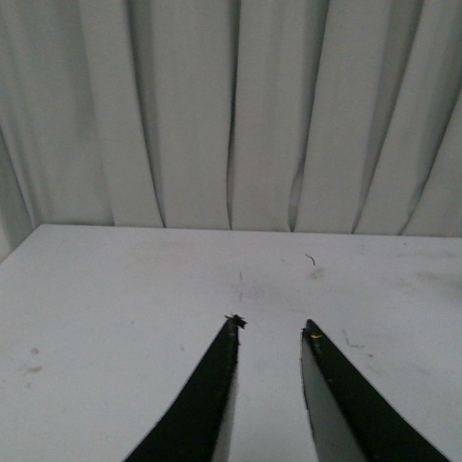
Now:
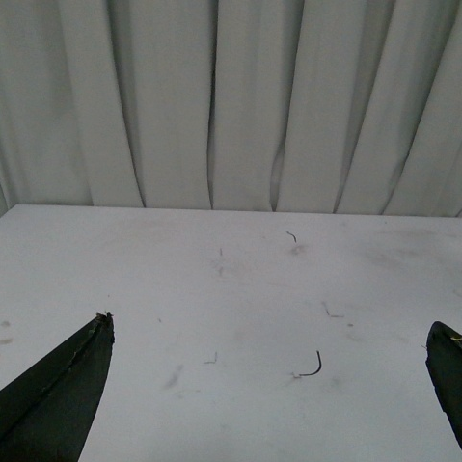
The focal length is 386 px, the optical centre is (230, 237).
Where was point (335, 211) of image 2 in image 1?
[353, 232]
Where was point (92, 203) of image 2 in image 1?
[113, 223]
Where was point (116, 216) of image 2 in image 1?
[137, 236]
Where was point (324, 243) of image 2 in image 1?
[343, 266]
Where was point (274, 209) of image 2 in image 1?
[292, 230]
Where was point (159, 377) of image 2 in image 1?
hidden
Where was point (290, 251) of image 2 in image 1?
[309, 275]
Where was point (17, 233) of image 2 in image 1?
[42, 255]
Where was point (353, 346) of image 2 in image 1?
[373, 379]
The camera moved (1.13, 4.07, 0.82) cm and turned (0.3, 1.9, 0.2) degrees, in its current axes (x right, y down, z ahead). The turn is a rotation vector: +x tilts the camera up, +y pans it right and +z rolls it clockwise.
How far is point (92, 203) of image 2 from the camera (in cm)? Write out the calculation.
In image 1: (113, 223)
Lens distortion: small
With the camera's turn undone = (113, 223) rotated by (-0.3, -1.9, -0.2) degrees = (99, 225)
Shift in y = 225 - 203 = 22 px
Pixels from centre = 225 - 237 = -12 px
Depth = (focal length × move down - pixels from centre × move ahead) / shift = (386 × 4.07 - (-12) × 0.82) / 22 = (1571.02 - (-9.84)) / 22 = 1580.86 / 22 = 71.9 cm
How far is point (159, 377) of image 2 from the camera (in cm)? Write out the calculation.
In image 1: hidden, so can't triangulate
Depth by eye ≈ 39.4 cm
